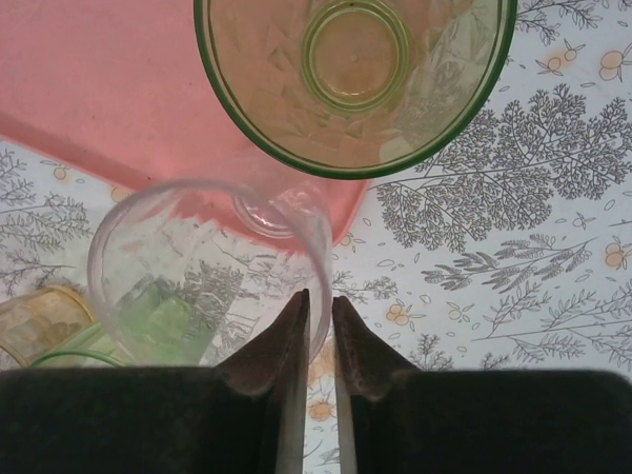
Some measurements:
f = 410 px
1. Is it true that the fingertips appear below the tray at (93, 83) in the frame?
Yes.
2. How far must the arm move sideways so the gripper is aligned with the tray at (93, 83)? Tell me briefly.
Roughly 14.2 cm to the left.
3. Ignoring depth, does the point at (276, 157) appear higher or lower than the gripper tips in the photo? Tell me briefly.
In the photo, the point at (276, 157) appears higher than the gripper tips.
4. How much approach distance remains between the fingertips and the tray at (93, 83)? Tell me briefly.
15.8 cm or so.
